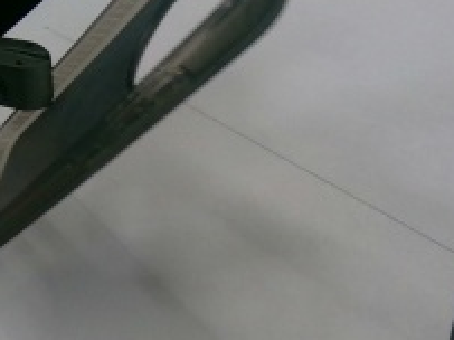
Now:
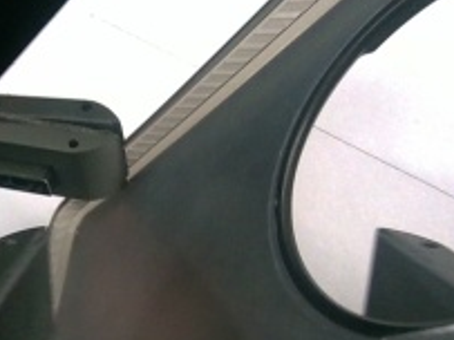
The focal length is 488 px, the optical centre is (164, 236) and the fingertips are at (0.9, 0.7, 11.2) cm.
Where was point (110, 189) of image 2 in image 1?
[41, 103]
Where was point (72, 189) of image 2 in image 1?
[15, 99]
